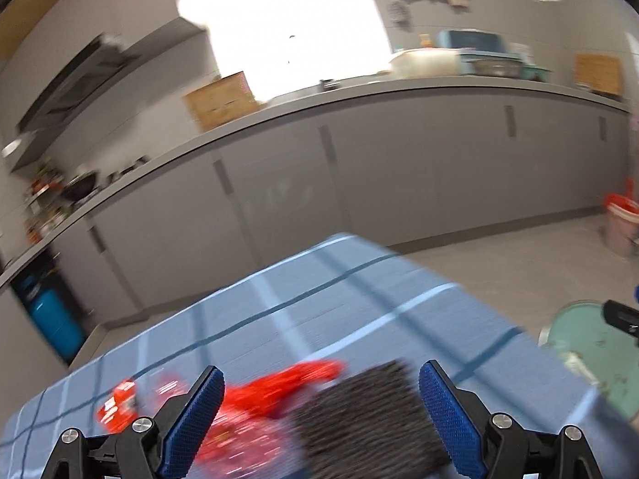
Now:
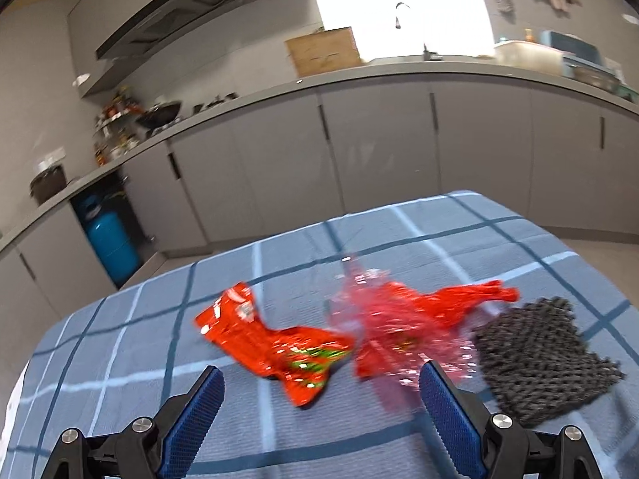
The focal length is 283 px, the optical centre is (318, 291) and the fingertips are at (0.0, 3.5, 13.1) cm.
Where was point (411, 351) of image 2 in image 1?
[223, 442]
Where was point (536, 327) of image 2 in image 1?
[362, 401]
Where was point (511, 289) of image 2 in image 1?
[332, 365]
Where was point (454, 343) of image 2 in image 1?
[265, 432]
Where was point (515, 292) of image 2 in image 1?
[337, 367]
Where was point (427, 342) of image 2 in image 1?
[239, 433]
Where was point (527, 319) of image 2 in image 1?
[351, 394]
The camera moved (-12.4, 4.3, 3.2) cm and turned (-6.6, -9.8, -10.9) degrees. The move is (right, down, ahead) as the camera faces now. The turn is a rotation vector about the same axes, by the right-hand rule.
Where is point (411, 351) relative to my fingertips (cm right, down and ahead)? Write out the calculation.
Match in image 1: (223, 442)
Lens distortion: too large to triangulate
Estimated depth ≈ 18.3 cm
Right of the camera ≈ 6.3 cm
Down from the camera ≈ 4.1 cm
Offset = (right, down, depth) - fingertips = (6.3, 4.1, 18.3) - (0.0, 3.5, 13.1) = (6.3, 0.6, 5.2) cm
Would the fingertips close on that exact spot? no
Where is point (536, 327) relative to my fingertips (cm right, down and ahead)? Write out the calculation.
Match in image 1: (362, 401)
Lens distortion: too large to triangulate
Estimated depth ≈ 17.2 cm
Right of the camera ≈ 17.0 cm
Down from the camera ≈ 2.8 cm
Offset = (right, down, depth) - fingertips = (17.0, 2.8, 17.2) - (0.0, 3.5, 13.1) = (17.0, -0.7, 4.1) cm
Would the fingertips close on that exact spot? no
